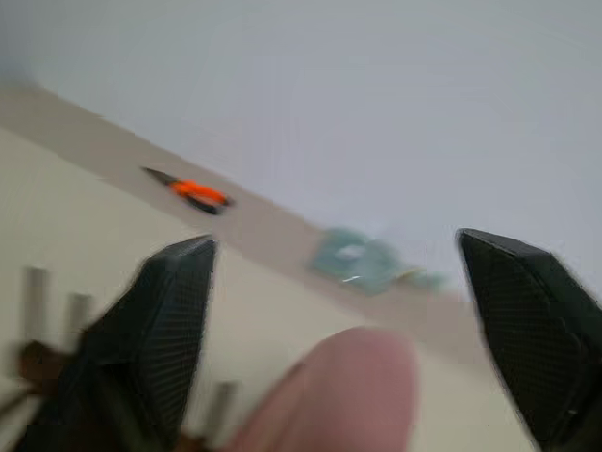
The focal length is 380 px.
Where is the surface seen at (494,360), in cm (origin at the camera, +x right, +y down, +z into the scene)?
(4.3, 3.0, 8.4)

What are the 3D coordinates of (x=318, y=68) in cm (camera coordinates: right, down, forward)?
(2.8, -24.6, 59.0)

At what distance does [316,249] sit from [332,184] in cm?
12.4

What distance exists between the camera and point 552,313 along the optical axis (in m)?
0.06

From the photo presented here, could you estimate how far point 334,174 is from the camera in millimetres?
643

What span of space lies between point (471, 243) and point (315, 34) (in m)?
0.56

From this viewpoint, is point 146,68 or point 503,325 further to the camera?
point 146,68

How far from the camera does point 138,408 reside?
62mm

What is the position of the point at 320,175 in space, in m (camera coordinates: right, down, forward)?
(0.034, -0.086, 0.650)

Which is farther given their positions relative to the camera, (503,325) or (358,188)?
(358,188)

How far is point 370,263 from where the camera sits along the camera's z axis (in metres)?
0.57

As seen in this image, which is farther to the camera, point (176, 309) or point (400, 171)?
point (400, 171)

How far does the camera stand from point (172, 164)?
0.70 metres

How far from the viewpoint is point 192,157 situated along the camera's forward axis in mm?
696

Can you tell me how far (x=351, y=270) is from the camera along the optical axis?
21.85 inches

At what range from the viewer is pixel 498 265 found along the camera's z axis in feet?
0.27

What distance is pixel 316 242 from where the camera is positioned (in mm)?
621

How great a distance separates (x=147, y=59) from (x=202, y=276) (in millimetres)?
693

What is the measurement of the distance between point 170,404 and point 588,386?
70 millimetres

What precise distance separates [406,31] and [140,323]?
59.0cm
